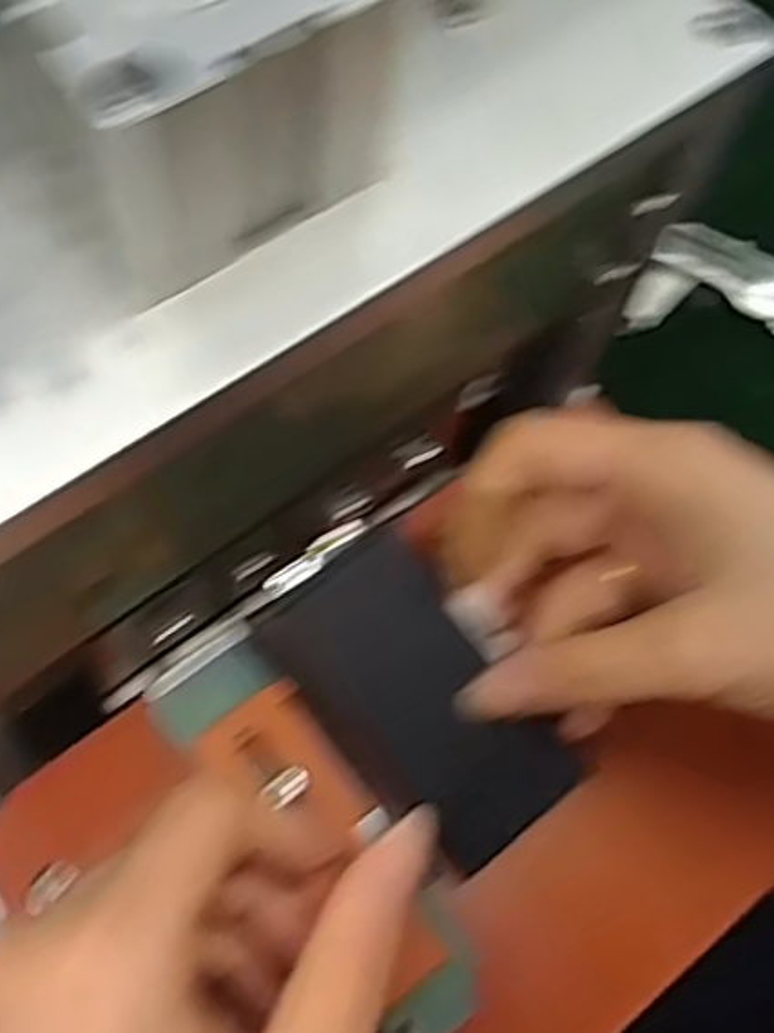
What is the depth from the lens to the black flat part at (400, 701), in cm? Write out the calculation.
Opposite edges: (317, 570), (523, 832)
Physical size parallel to the image plane ~ 8.7 cm
Size in pixels = sqrt((523 - 317)**2 + (832 - 570)**2) = 333 px
Focal length ~ 1020 px
Depth = focal length * physical size / size in pixels = 1020 * 8.7 / 333 = 26.6 cm
